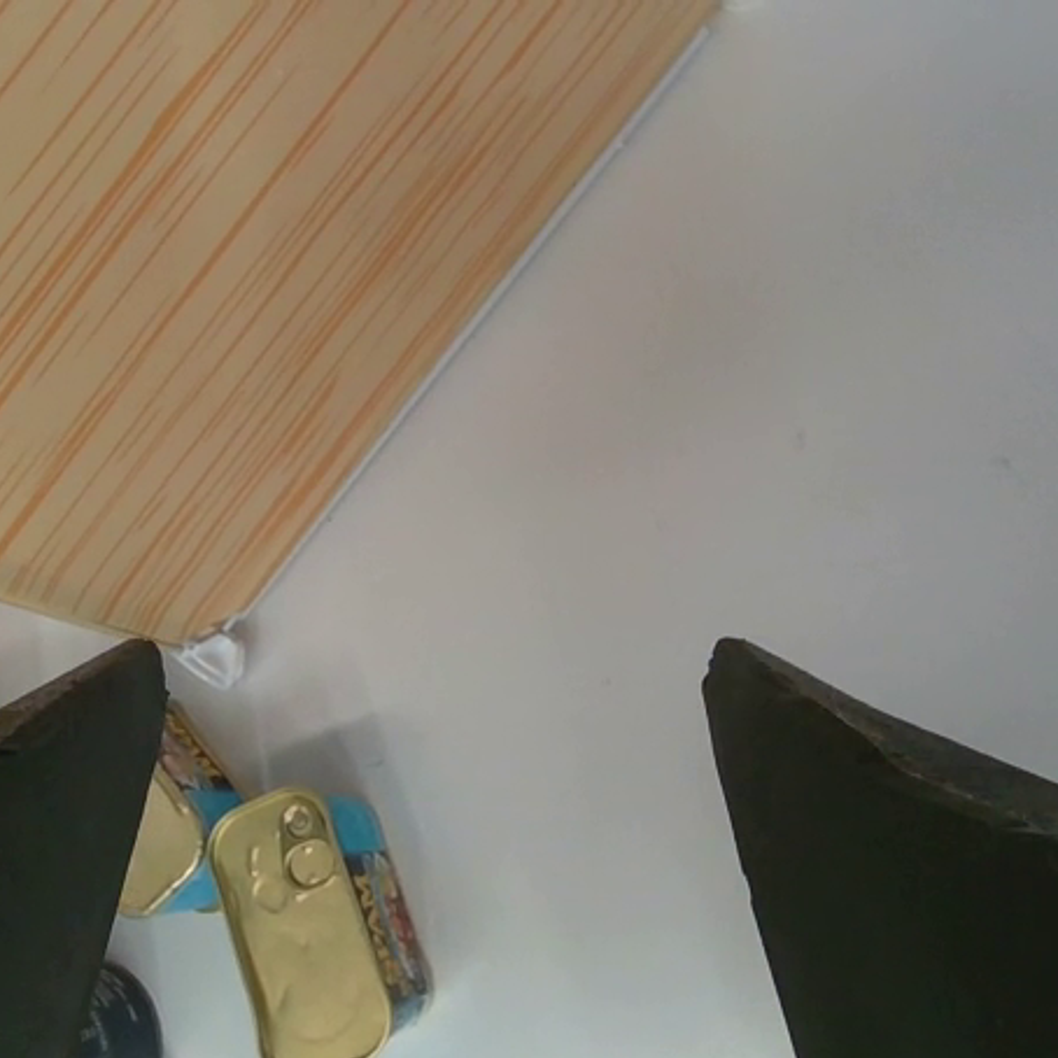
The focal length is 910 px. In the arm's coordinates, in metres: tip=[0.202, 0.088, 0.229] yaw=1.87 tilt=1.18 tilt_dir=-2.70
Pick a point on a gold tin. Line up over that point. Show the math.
Gold tin: pixel (313, 979)
Where the gripper would land: (622, 742)
Offset right in the picture ≈ -0.110 m
Offset up in the picture ≈ -0.085 m
Picture right, in the arm's axes = (cos(yaw), sin(yaw)) = (cos(1.87), sin(1.87)) = (-0.295, 0.956)
Picture up, in the arm's axes = (-sin(yaw), cos(yaw)) = (-0.956, -0.295)
Move = offset right × picture right + offset up × picture up = -0.110 × (-0.295, 0.956) + (-0.085) × (-0.956, -0.295) = (0.114, -0.080) m
Target = tip + move = (0.202, 0.088) + (0.114, -0.080) = (0.316, 0.008) m
Length of the move = √(0.114² + (-0.080)²) = 0.139 m
Lined up to begin with (within 0.02 m)? 0.139 ≥ 0.02, so no
